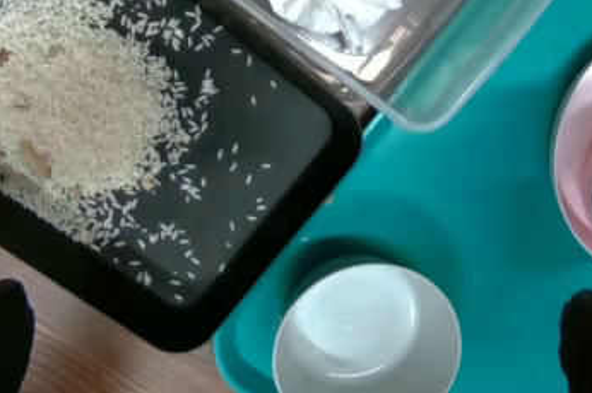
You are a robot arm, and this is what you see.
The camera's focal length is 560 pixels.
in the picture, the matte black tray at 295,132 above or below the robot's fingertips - above
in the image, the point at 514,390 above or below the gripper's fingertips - below
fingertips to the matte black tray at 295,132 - 0.271 m
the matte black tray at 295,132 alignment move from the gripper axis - left by 0.003 m; down by 0.098 m
